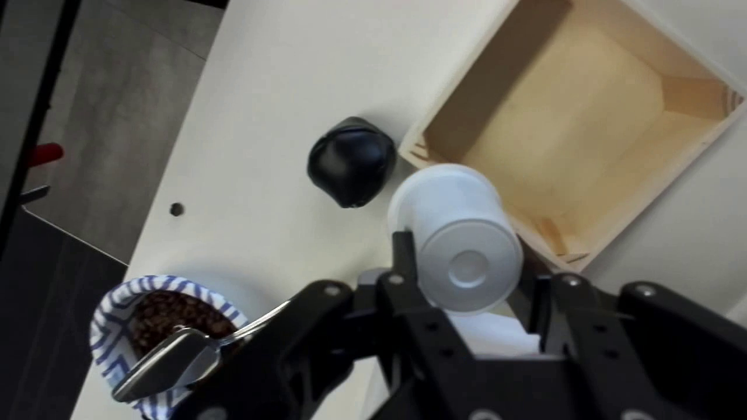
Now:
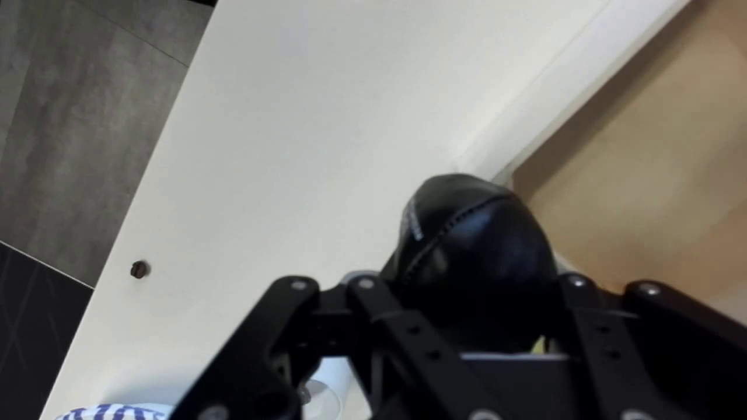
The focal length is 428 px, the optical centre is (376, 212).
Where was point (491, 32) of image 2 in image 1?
[421, 26]
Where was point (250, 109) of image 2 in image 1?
[253, 88]
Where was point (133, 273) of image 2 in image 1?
[172, 212]
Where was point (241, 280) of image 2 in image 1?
[249, 218]
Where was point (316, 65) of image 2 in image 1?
[297, 54]
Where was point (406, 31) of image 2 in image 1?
[360, 28]
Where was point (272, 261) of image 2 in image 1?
[272, 203]
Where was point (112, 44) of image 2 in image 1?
[152, 48]
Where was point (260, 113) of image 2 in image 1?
[260, 91]
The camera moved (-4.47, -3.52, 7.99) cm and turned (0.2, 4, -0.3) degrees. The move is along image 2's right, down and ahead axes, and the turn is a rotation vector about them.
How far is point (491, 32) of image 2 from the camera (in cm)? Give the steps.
Match in image 1: (421, 26)
Lens distortion: small
Without the rotation = (421, 26) rotated by (-0.2, -4, 0.3) degrees = (392, 29)
Disparity in x = 392 - 491 = -99 px
Pixels from centre = 392 - 376 = 16 px
Depth = (focal length · move right - pixels from centre · move ahead) / disparity = (428 · (-4.47) - 16 · 7.99) / (-99) = (-1913.16 - 127.84) / (-99) = -2041 / (-99) = 20.6 cm
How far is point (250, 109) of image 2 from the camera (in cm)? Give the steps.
Match in image 1: (253, 88)
Lens distortion: small
Without the rotation = (253, 88) rotated by (-0.2, -4, 0.3) degrees = (221, 86)
Disparity in x = 221 - 250 = -29 px
Pixels from centre = 221 - 376 = -155 px
Depth = (focal length · move right - pixels from centre · move ahead) / disparity = (428 · (-4.47) - (-155) · 7.99) / (-29) = (-1913.16 - (-1238.45)) / (-29) = -674.71 / (-29) = 23.3 cm
